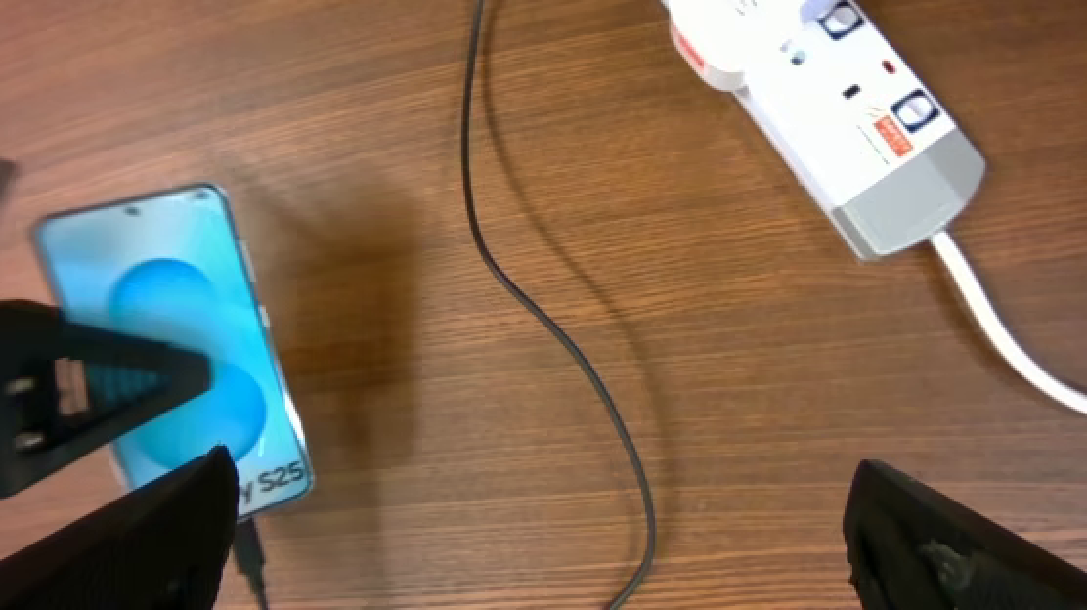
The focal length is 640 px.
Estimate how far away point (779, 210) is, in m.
0.313
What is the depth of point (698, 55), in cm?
28.1
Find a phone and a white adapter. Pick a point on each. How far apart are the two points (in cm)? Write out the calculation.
Phone: pixel (141, 255), depth ≈ 25.0 cm
White adapter: pixel (775, 36), depth ≈ 26.4 cm
Gap in the image plane ≈ 27.3 cm
Depth gap = 26.4 - 25.0 = 1.4 cm
Distance = sqrt(gap in the image plane^2 + depth gap^2) = sqrt(27.3^2 + 1.4^2) = 27.3 cm
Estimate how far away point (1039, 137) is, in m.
0.294
